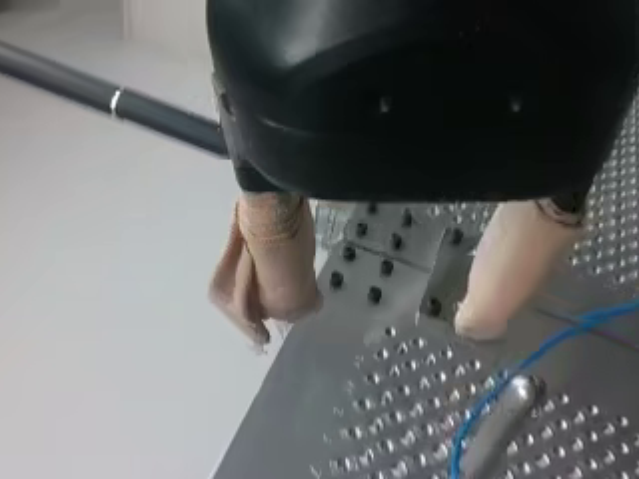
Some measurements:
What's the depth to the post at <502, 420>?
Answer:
The camera is 8.2 inches from the post at <502, 420>.
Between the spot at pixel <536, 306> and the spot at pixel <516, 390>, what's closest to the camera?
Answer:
Closer: the spot at pixel <516, 390>
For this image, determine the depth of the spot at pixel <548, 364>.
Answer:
Close to 16.0 inches.
